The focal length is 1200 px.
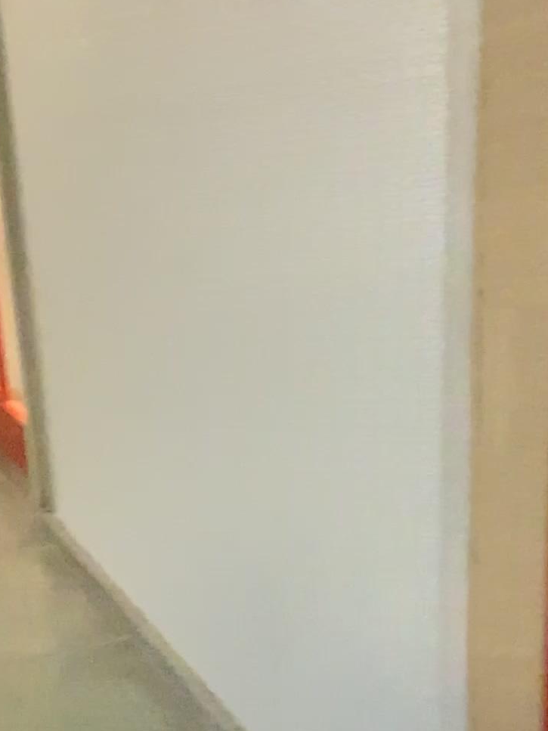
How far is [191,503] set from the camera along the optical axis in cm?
258

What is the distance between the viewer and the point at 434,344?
5.16ft

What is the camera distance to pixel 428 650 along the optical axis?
5.62ft

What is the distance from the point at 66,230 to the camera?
3.15 m

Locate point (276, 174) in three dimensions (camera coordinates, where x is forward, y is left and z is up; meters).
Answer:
(1.97, 0.00, 0.31)

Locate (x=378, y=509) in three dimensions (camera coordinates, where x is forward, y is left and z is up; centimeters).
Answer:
(181, -16, -22)

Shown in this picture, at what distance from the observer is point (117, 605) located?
3161mm

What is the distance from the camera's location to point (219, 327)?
2288mm

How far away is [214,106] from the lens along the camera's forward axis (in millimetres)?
2162

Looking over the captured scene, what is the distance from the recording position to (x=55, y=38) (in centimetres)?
298

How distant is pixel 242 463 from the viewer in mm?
2282

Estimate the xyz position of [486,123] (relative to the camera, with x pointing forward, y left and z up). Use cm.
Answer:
(140, -24, 28)
